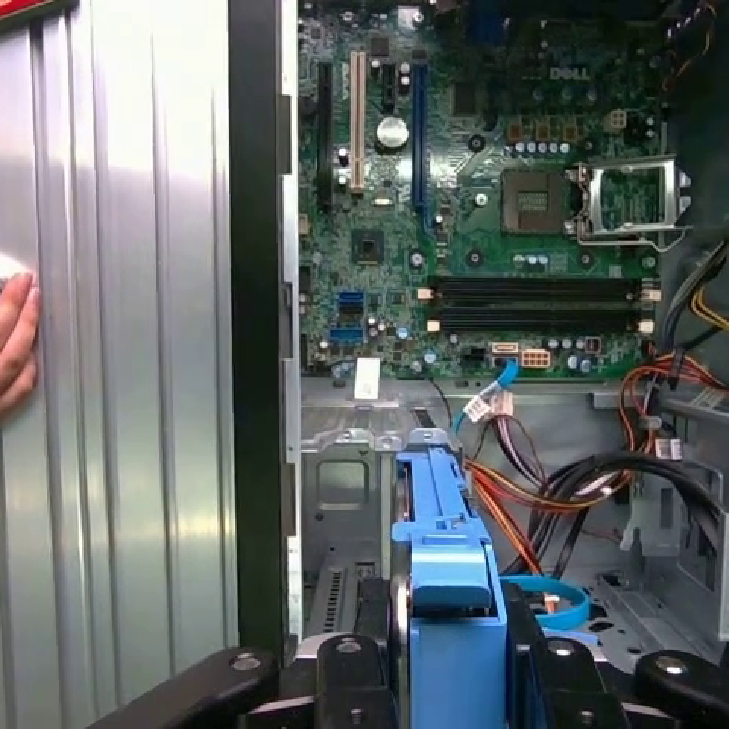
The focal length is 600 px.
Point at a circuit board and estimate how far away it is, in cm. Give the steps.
Location: (441, 140)
Edge pixels: (479, 375), (482, 44)
Span in pixels = sqrt((482 - 479)**2 + (375 - 44)**2) = 331 px
Real span ~ 21.8 cm
Distance from the camera = focal length * real span / span in pixels = 600 * 21.8 / 331 = 39.5 cm
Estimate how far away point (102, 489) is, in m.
0.419
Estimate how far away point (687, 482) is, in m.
0.329
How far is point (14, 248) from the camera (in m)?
0.405
